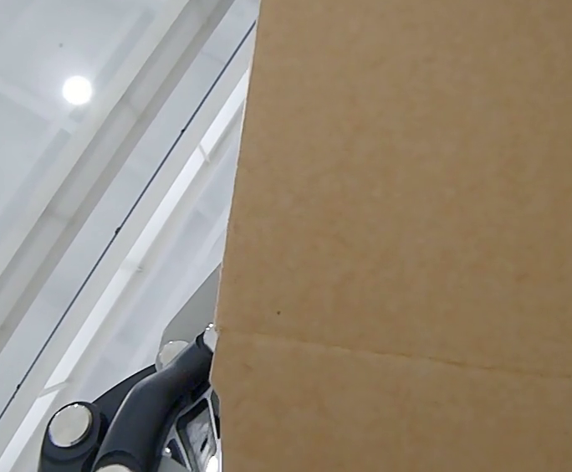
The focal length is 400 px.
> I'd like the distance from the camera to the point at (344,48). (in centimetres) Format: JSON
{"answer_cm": 6.7}
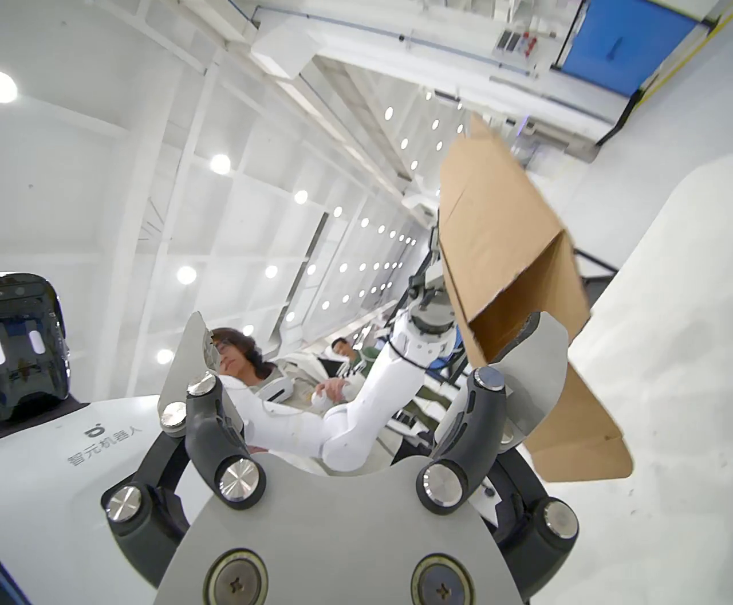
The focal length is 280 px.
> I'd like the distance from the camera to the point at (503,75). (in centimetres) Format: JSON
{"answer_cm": 269.9}
